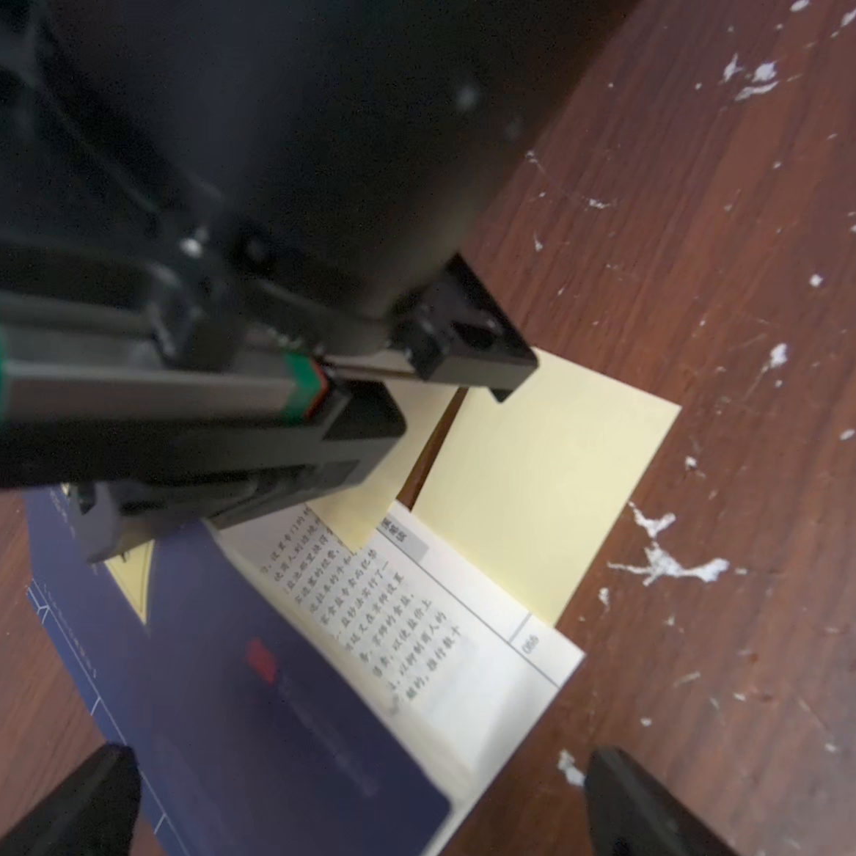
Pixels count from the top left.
Current distance from fingertips to the yellow sticky note near <540, 463>?
(A) 5 centimeters
(B) 9 centimeters
B
